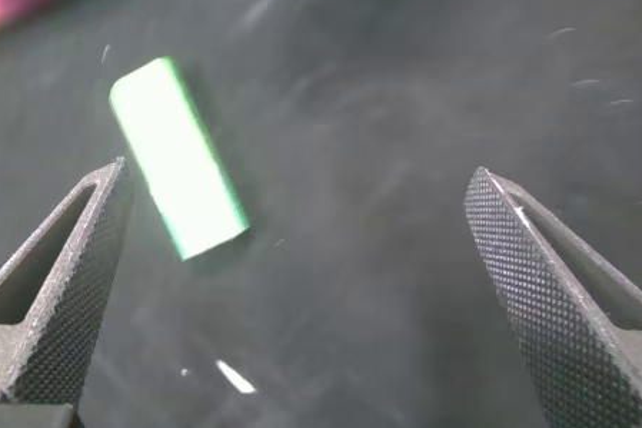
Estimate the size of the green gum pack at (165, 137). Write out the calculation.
True size ≈ 8.2 cm
Opposite edges: (134, 71), (217, 245)
Size in the image = √((217 − 134)² + (245 − 71)²) = 193 px
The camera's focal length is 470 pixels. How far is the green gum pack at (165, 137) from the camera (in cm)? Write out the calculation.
Depth = focal length × true size / size in the image = 470 × 8.2 / 193 = 20.0 cm
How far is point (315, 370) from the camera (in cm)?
20.4
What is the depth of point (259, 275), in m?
0.207
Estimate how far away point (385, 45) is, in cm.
19.8
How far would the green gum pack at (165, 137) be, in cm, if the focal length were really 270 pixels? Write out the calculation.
Depth = focal length × true size / size in the image = 270 × 8.2 / 193 = 11.5 cm
